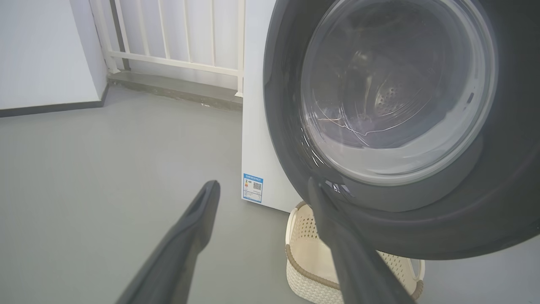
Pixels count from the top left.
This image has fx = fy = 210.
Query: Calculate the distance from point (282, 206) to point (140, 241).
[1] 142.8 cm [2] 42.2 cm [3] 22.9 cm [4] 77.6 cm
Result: 2
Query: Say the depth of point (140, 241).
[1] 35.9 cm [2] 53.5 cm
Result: 2
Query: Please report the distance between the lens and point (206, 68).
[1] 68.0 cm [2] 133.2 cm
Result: 2
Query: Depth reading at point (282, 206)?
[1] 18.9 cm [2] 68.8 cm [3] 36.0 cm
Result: 2
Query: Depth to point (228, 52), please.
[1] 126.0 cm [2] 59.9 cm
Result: 1
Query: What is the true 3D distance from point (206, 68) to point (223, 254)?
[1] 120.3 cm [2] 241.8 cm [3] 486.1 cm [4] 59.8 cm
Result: 1
